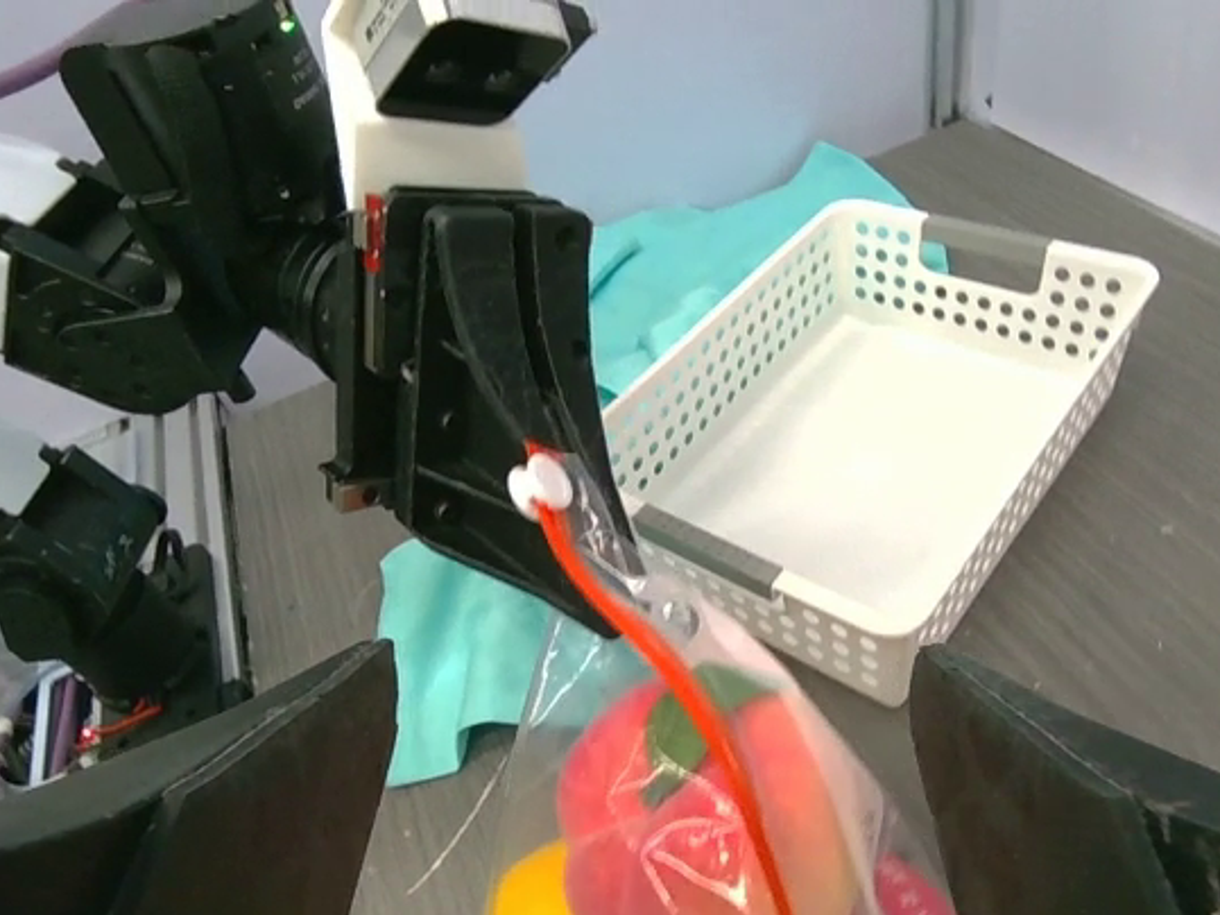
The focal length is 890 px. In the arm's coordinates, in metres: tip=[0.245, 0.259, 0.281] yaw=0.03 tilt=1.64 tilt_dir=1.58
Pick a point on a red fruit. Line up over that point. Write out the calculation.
Red fruit: at (666, 888)
Going straight down, the gripper lands at: (704, 852)
Gap right in the picture ≈ -0.010 m
Gap up in the picture ≈ -0.004 m
Picture right, in the arm's axes = (cos(yaw), sin(yaw)) = (cos(0.03), sin(0.03)) = (1.000, 0.030)
Picture up, in the arm's axes = (-sin(yaw), cos(yaw)) = (-0.030, 1.000)
Move = gap right · picture right + gap up · picture up = -0.010 · (1.000, 0.030) + (-0.004) · (-0.030, 1.000) = (-0.010, -0.004) m
New position = tip + move = (0.245, 0.259) + (-0.010, -0.004) = (0.235, 0.255) m
Length of the move = √((-0.010)² + (-0.004)²) = 0.011 m
Already lined up (within 0.02 m)? 0.011 < 0.02, so yes
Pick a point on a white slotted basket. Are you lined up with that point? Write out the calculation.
White slotted basket: at (847, 442)
Going straight down, the gripper lands at: (704, 852)
Gap right in the picture ≈ 0.080 m
Gap up in the picture ≈ 0.344 m
Picture right, in the arm's axes = (cos(yaw), sin(yaw)) = (cos(0.03), sin(0.03)) = (1.000, 0.030)
Picture up, in the arm's axes = (-sin(yaw), cos(yaw)) = (-0.030, 1.000)
Move = gap right · picture right + gap up · picture up = 0.080 · (1.000, 0.030) + 0.344 · (-0.030, 1.000) = (0.070, 0.346) m
New position = tip + move = (0.245, 0.259) + (0.070, 0.346) = (0.315, 0.605) m
Length of the move = √(0.070² + 0.346²) = 0.353 m
Lined up (within 0.02 m)? 0.353 ≥ 0.02, so no
